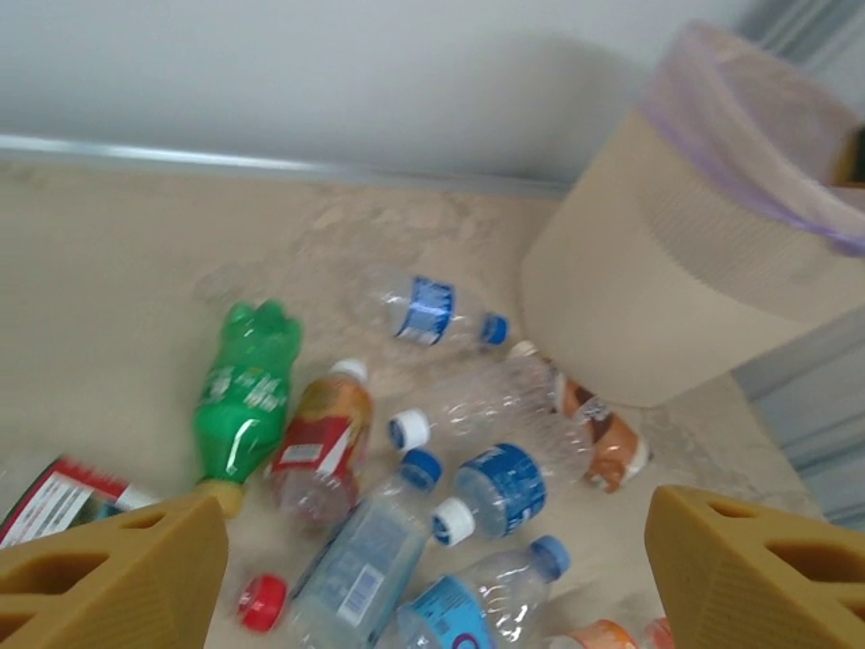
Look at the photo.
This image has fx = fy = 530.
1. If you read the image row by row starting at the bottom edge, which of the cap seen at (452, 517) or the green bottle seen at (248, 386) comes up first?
the cap
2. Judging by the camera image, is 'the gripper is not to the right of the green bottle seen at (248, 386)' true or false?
false
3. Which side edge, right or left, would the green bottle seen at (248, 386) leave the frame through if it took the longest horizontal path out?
right
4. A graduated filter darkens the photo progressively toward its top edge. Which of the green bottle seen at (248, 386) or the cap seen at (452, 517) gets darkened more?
the green bottle
